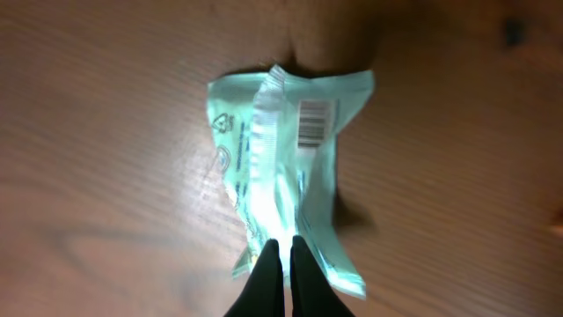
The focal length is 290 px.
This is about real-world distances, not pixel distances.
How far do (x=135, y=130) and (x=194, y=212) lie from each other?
64mm

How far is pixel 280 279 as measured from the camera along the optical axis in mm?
73

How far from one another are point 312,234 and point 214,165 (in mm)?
73

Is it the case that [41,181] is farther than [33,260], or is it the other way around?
[33,260]

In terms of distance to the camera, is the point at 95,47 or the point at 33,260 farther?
the point at 33,260

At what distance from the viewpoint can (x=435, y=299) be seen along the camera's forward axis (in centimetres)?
19.9

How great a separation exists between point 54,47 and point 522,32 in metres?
0.25

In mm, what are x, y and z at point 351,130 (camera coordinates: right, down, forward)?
(42, -15, 165)

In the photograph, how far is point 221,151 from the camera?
171 mm

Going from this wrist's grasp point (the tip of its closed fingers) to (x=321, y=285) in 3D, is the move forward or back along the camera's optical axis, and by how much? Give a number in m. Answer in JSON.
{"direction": "back", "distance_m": 0.030}

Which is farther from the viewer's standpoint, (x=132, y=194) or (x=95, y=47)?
(x=132, y=194)

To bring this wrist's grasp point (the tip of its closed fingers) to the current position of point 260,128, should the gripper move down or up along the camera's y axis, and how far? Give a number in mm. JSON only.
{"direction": "up", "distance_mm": 50}

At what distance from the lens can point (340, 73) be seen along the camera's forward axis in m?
0.15

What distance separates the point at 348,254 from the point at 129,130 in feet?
0.53

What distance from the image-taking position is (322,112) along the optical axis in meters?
0.16

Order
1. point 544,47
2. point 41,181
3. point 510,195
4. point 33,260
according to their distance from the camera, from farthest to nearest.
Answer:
point 33,260
point 41,181
point 510,195
point 544,47

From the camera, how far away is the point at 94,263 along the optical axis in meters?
0.21

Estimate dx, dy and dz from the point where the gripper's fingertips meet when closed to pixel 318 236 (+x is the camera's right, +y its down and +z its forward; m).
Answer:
(0.024, 0.013, 0.077)

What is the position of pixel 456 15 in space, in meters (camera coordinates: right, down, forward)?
(0.089, -0.071, 0.142)

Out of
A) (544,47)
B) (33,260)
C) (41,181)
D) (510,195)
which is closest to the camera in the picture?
(544,47)

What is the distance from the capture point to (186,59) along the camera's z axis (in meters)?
0.16

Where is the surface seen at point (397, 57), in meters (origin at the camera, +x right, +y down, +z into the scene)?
(0.063, -0.053, 0.151)

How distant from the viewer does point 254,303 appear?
0.06m

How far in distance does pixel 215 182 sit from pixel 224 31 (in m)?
0.09

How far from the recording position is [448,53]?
14.8 cm

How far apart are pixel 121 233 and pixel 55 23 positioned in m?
0.14

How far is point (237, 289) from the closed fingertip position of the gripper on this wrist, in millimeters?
134
